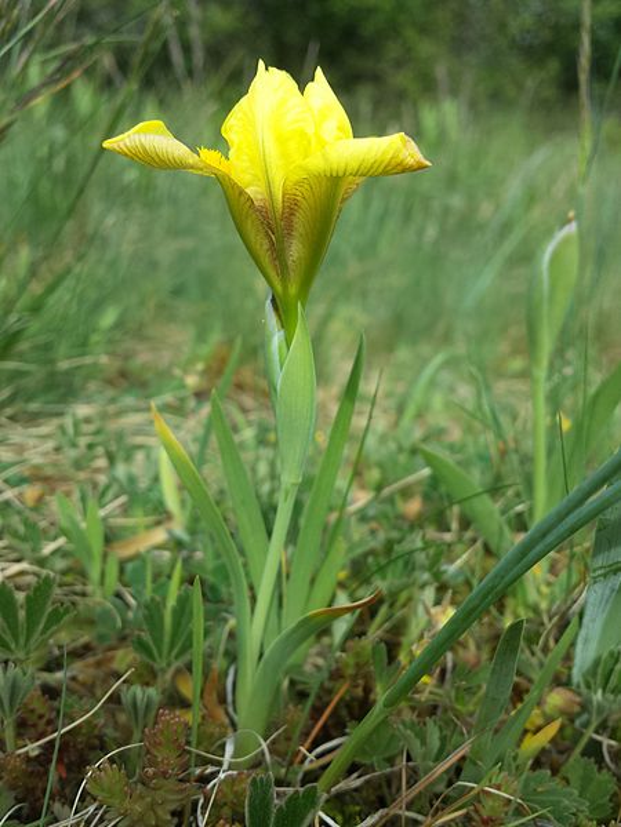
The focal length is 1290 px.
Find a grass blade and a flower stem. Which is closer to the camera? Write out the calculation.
Grass blade: at (220, 538), depth ≈ 23.7 cm
Flower stem: at (540, 445), depth ≈ 29.7 cm
Compare the depths: 23.7 < 29.7
Closer: grass blade
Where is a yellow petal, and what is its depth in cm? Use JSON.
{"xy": [268, 135], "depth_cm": 21.1}
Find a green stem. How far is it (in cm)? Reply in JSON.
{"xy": [272, 567], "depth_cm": 23.3}
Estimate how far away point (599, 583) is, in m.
0.23
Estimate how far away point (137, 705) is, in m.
0.24
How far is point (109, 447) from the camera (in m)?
0.38
